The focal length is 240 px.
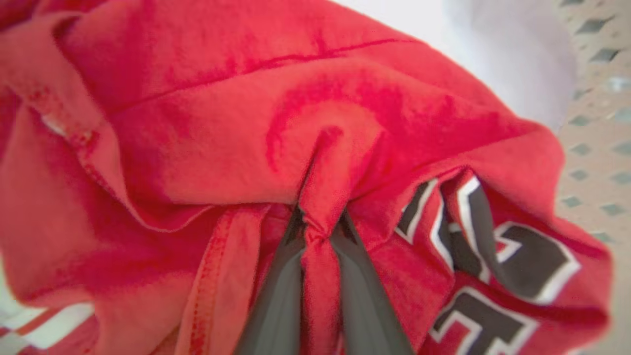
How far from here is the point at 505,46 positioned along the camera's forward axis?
198mm

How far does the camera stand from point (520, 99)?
0.664ft

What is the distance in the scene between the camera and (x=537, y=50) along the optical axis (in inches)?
8.04

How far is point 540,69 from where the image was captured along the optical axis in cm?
20.6

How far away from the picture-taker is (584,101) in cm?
21.0

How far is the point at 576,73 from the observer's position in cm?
21.2

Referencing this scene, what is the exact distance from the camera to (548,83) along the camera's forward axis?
0.209 meters

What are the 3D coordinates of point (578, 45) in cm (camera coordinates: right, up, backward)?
(24.5, 13.3, -20.8)

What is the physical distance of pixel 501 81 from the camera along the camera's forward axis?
0.198 m

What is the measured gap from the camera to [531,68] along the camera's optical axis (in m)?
0.204
